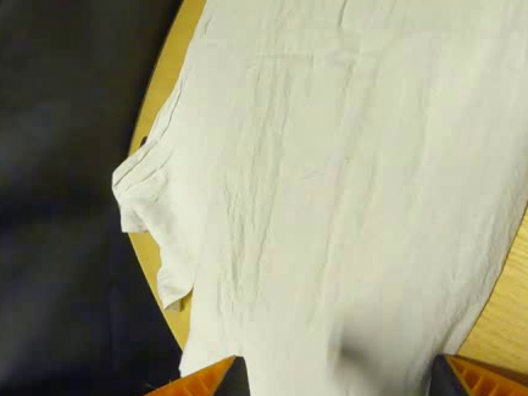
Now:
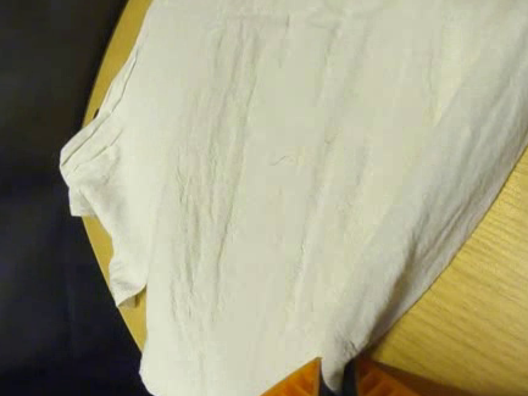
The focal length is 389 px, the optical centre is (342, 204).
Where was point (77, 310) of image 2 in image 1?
[118, 321]
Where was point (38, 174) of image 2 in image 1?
[91, 195]
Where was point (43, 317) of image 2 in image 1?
[87, 327]
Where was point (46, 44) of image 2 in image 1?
[93, 73]
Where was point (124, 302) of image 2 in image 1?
[170, 306]
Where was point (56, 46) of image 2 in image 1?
[103, 75]
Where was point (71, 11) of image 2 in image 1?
[115, 42]
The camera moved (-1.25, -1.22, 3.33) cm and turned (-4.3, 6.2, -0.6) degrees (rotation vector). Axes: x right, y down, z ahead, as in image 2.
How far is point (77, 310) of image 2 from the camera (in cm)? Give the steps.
Same point in image 1: (118, 321)
Lens distortion: too large to triangulate
Depth ≈ 56.4 cm
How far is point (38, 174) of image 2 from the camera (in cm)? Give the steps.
Same point in image 1: (91, 195)
Lens distortion: too large to triangulate
Depth ≈ 50.4 cm
